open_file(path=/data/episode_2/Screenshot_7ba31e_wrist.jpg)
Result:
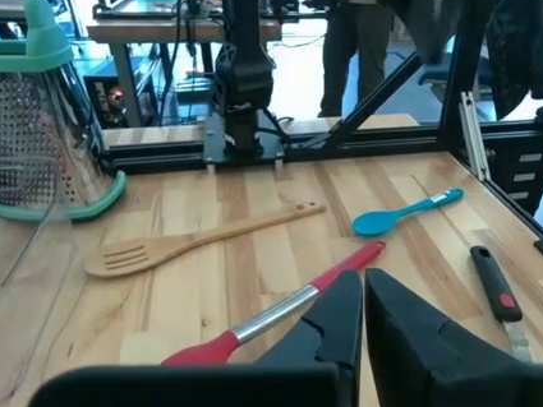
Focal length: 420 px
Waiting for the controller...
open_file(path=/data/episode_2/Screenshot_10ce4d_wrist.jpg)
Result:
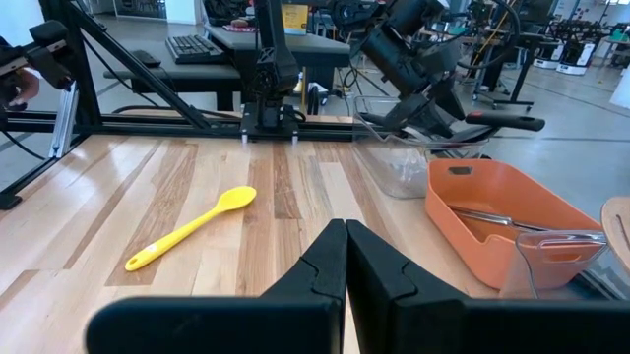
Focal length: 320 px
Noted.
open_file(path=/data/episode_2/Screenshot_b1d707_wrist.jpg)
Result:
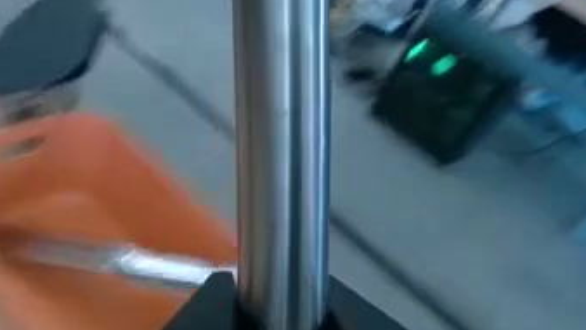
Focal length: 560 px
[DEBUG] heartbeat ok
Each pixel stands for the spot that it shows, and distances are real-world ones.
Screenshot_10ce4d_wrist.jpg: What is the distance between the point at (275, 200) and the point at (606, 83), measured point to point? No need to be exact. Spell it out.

seven thousand four hundred fifty-four millimetres

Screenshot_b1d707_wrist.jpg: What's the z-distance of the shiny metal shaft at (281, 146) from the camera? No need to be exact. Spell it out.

eighty-one millimetres

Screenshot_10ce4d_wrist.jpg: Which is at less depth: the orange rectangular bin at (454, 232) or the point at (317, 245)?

the point at (317, 245)

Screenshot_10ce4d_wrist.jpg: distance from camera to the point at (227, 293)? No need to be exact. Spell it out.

three hundred thirty-five millimetres

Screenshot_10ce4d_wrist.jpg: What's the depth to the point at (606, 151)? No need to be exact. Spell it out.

three thousand four hundred forty millimetres

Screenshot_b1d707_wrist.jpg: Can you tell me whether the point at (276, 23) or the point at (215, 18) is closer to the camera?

the point at (276, 23)

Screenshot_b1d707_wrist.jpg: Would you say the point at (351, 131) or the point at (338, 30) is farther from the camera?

the point at (338, 30)

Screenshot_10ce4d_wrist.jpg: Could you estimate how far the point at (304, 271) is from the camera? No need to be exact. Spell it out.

sixty-nine millimetres

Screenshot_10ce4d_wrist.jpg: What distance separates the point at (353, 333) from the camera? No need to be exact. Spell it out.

three hundred six millimetres

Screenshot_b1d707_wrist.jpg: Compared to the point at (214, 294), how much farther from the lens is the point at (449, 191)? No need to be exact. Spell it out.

two thousand five hundred ninety-one millimetres

